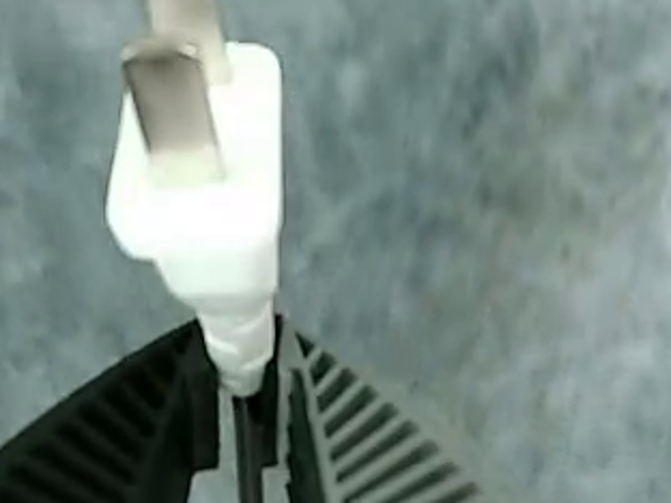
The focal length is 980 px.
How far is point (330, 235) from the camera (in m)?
0.143
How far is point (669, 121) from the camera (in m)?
0.134
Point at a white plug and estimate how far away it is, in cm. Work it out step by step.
Position in the image: (194, 196)
Edges: (112, 173), (280, 173)
Apparent span = 280 - 112 = 168 px
Real span ≈ 1.5 cm
Depth = focal length * real span / apparent span = 980 * 1.5 / 168 = 8.8 cm
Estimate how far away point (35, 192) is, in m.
0.138
